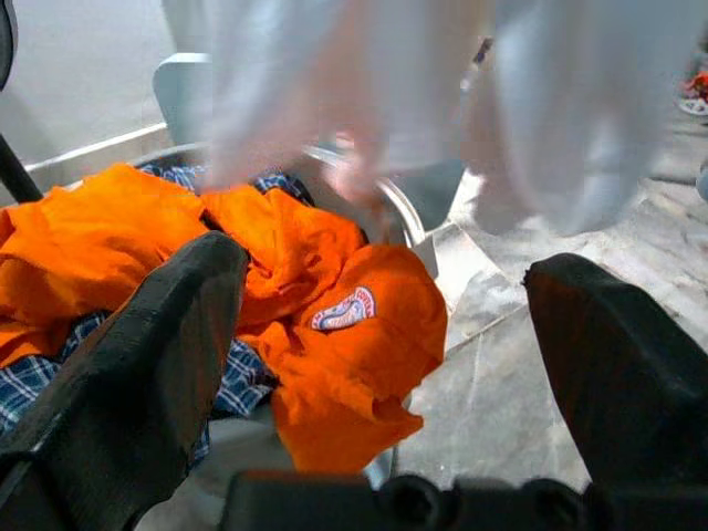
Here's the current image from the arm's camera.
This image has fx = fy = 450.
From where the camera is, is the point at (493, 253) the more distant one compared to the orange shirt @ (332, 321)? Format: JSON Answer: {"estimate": true}
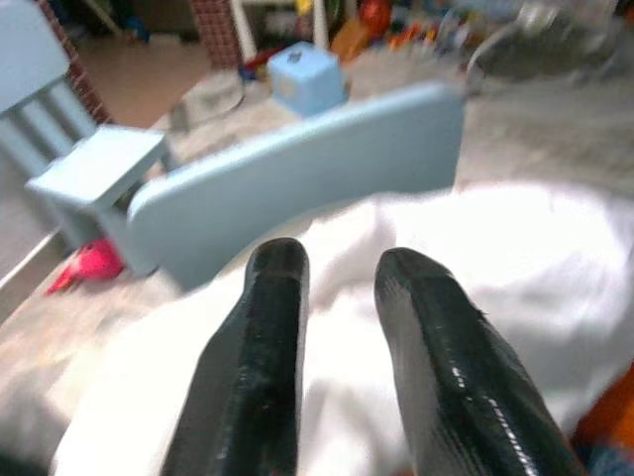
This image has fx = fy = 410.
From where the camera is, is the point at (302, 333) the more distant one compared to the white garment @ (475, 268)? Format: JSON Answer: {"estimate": false}
